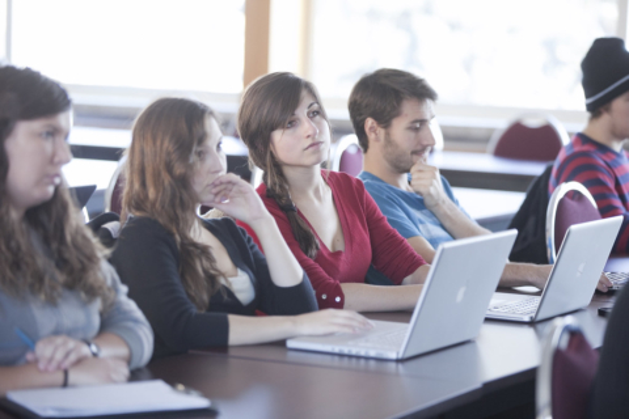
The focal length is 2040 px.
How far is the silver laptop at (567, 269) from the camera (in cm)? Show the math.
Opposite edges: (504, 320), (622, 216)
Real span: about 34.9 cm
Span in the image = sqrt((622 - 504)^2 + (320 - 216)^2) = 157 px
Depth = focal length * real span / span in the image = 2040 * 34.9 / 157 = 453.5 cm
